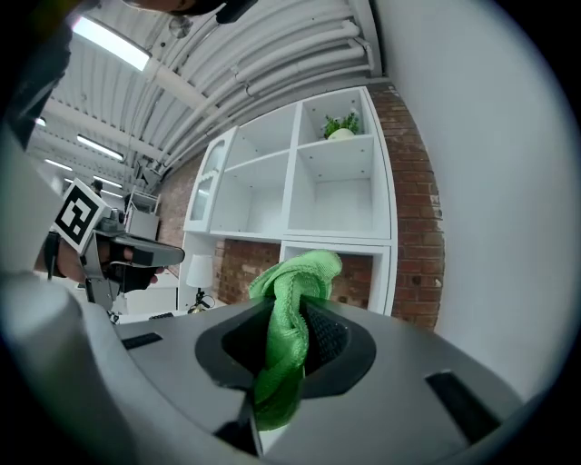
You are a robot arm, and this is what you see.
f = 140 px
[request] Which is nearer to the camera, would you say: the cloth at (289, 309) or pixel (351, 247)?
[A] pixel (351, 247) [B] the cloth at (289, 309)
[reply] B
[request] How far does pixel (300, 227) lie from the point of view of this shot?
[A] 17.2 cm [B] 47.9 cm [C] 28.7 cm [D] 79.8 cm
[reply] B
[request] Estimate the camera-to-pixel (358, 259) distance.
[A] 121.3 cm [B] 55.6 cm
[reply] B
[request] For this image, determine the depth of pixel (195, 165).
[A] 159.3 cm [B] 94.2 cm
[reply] A
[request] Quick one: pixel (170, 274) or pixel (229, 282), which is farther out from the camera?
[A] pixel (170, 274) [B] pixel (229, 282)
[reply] A
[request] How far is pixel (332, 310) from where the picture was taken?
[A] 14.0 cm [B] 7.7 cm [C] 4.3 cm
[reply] B
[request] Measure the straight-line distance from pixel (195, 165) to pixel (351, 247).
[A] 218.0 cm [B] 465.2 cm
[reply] A
